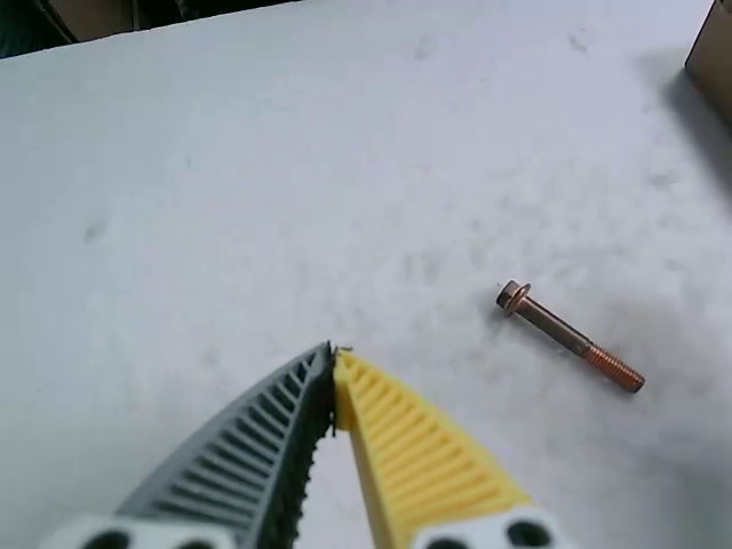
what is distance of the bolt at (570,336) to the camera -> roughly 23.3 centimeters
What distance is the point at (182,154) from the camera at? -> roughly 31.7 centimeters
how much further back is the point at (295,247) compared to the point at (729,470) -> roughly 6.9 centimeters
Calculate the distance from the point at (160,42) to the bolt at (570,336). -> roughly 32.8 centimeters
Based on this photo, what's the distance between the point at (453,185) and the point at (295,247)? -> roughly 9.5 centimeters
